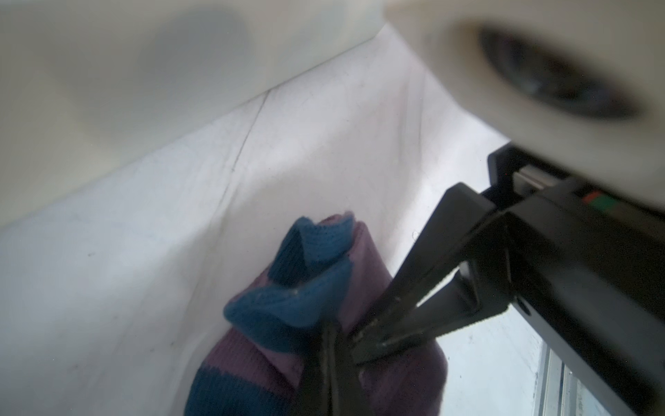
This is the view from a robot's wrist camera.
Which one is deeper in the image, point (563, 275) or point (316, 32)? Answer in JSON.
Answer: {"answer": "point (316, 32)"}
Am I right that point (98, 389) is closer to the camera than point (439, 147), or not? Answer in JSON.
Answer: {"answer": true}
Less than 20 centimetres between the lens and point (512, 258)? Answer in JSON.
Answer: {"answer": true}
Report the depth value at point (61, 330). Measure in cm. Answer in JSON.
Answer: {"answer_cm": 7.6}
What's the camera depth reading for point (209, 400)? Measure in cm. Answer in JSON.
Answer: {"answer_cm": 8.4}
